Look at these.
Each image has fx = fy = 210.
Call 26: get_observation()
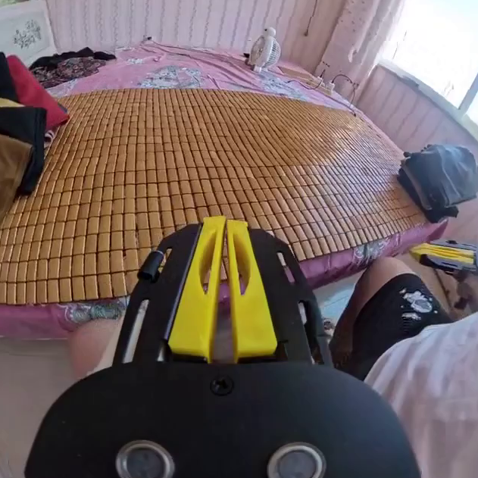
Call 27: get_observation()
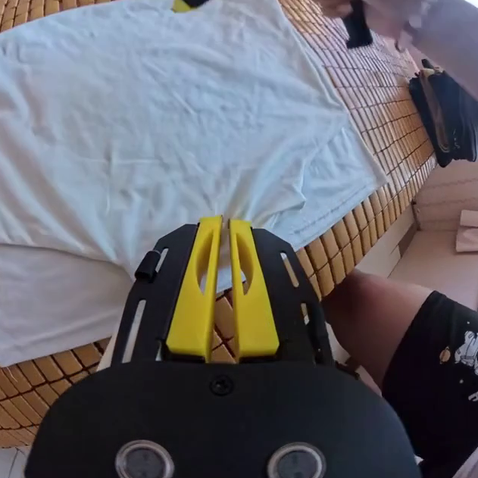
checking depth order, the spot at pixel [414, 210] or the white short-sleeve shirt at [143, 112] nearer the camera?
the white short-sleeve shirt at [143, 112]
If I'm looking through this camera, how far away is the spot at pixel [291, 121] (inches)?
about 8.4 inches
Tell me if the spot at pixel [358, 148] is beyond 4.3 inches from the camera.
yes
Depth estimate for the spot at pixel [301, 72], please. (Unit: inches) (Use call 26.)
about 54.3 inches
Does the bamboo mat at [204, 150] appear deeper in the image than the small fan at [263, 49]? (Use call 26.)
no
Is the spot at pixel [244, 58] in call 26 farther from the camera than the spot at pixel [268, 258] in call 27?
yes
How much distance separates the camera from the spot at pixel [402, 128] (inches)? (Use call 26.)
about 50.5 inches
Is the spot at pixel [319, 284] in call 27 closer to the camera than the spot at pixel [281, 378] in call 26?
no
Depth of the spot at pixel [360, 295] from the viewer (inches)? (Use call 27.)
about 12.7 inches
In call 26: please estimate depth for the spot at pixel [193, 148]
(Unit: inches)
about 20.5 inches
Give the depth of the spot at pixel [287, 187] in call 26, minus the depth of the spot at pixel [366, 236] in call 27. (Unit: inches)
10.0 inches
